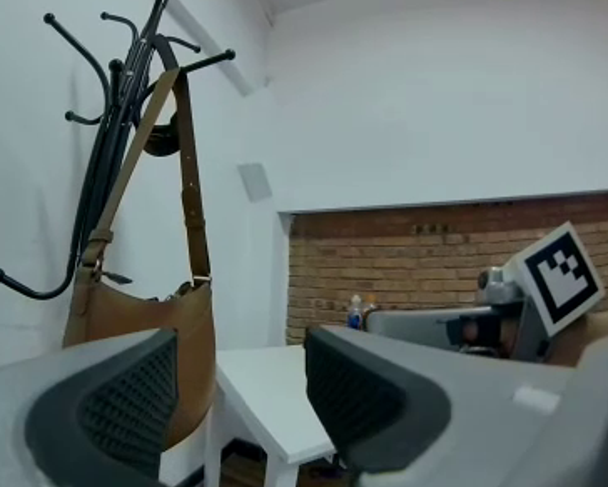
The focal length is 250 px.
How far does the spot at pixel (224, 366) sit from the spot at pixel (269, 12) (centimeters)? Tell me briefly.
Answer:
Straight-line distance, the spot at pixel (269, 12) to the spot at pixel (224, 366): 239.7 centimeters.
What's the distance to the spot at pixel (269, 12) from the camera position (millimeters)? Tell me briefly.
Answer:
Along the camera's viewing axis, the spot at pixel (269, 12) is 1531 millimeters out.
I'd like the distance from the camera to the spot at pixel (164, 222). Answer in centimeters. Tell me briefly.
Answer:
The distance from the camera to the spot at pixel (164, 222) is 80.1 centimeters.
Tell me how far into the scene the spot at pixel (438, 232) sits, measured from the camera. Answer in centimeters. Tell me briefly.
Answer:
The spot at pixel (438, 232) lies at roughly 132.8 centimeters from the camera.
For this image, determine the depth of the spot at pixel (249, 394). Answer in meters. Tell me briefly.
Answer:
From where the picture was taken, the spot at pixel (249, 394) is about 0.647 meters away.
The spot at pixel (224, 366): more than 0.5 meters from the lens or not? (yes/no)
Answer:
Yes.
